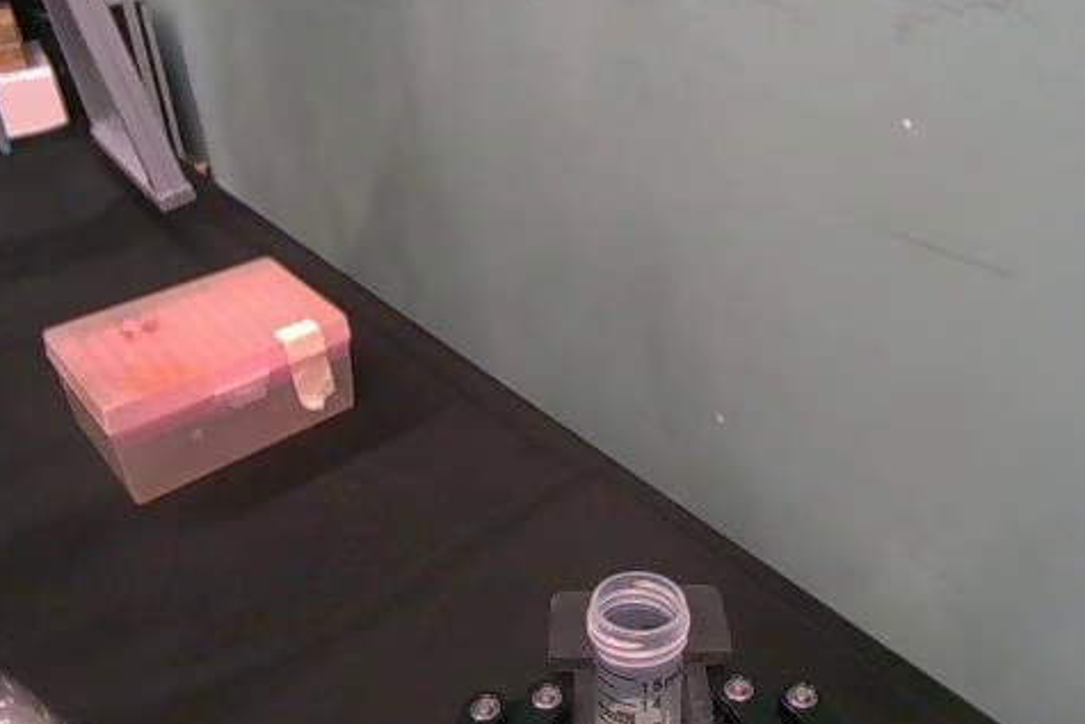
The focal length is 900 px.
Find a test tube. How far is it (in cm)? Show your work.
Position in the image: (636, 649)
Opposite edges: (597, 686), (679, 686)
Apparent span = 679 - 597 = 82 px
True span ≈ 1.3 cm
Depth = focal length * true span / apparent span = 900 * 1.3 / 82 = 14.3 cm
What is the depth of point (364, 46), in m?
1.10
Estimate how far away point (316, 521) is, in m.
0.40
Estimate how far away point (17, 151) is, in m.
0.70
